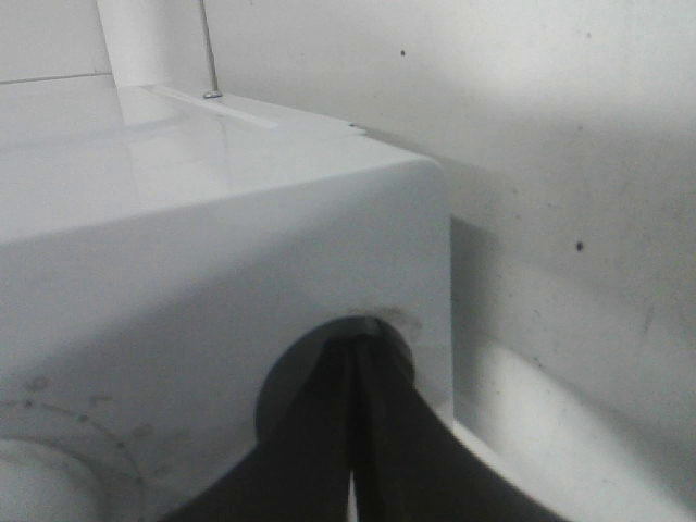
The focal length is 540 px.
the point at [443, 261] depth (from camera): 11.1 cm.
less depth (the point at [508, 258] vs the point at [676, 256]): The point at [676, 256].
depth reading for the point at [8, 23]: 72.0 cm.
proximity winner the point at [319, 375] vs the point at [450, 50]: The point at [319, 375].
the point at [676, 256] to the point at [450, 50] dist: 6.9 cm.
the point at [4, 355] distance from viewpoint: 7.8 cm.
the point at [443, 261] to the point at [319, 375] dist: 3.4 cm.
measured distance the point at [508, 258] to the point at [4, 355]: 9.8 cm.
